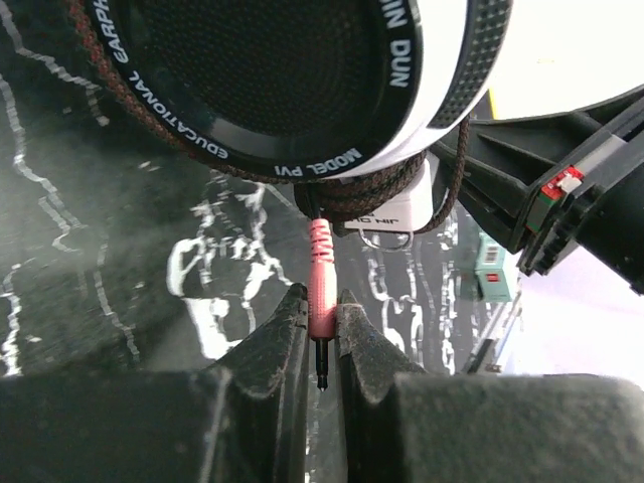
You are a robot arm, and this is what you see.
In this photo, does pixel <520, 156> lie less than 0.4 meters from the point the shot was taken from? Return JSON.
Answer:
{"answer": true}
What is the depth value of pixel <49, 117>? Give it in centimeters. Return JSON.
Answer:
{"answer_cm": 11.9}
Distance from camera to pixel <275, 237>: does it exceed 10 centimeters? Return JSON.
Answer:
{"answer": true}
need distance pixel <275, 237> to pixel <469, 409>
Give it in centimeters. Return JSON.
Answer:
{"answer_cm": 16.8}
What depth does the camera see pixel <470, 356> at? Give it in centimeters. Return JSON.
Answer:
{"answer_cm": 46.7}
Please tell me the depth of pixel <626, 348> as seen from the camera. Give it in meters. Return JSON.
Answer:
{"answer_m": 0.623}
